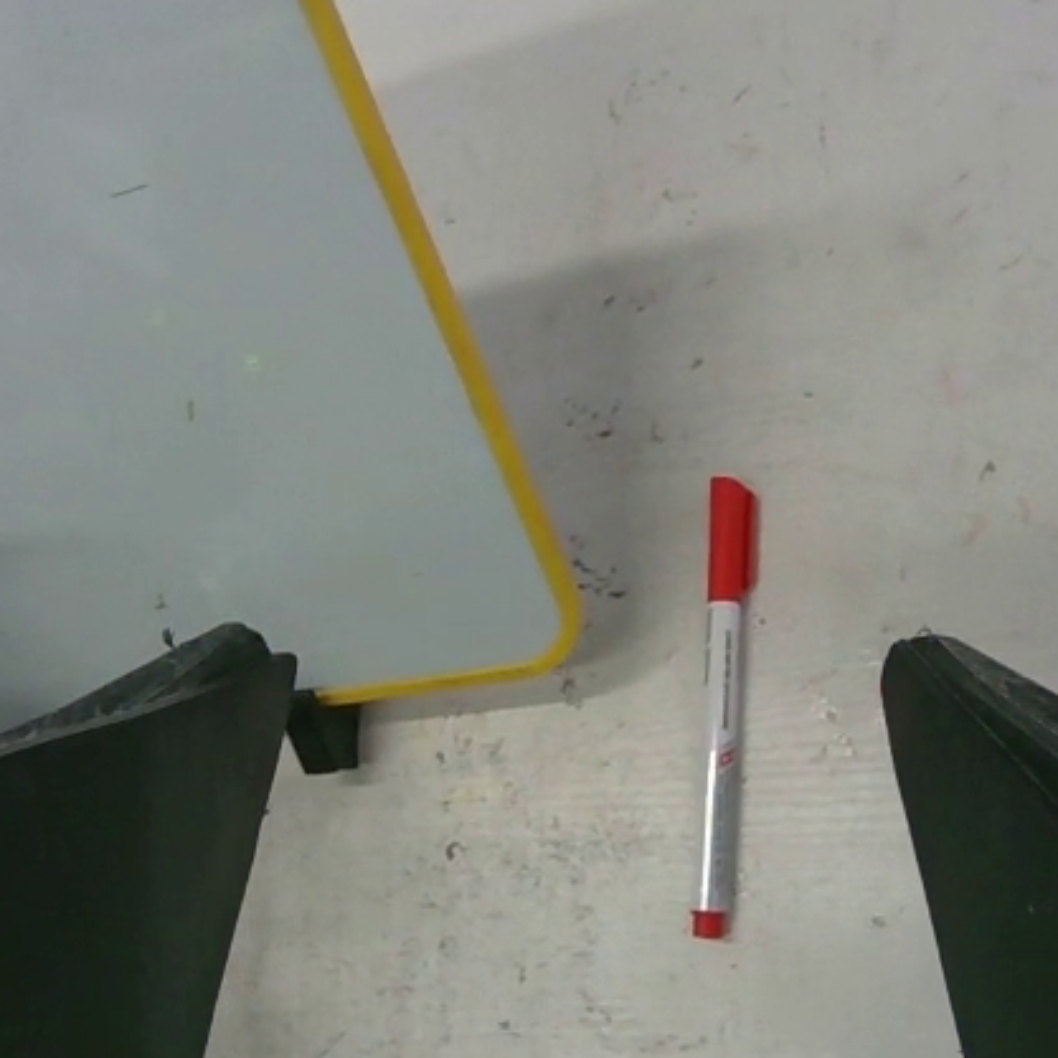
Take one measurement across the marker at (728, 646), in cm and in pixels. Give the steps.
Real span: about 13.9 cm
Endpoints: (716, 938), (735, 481)
Span in pixels = sqrt((735 - 716)^2 + (938 - 481)^2) = 457 px
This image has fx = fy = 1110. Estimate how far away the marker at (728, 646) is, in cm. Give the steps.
Distance = focal length * real span / span in pixels = 1110 * 13.9 / 457 = 33.8 cm
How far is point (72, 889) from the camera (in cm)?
8.8
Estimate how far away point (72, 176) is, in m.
0.272
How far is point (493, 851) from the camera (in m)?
0.356
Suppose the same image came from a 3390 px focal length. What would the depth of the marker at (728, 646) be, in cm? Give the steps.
Distance = focal length * real span / span in pixels = 3390 * 13.9 / 457 = 103.1 cm
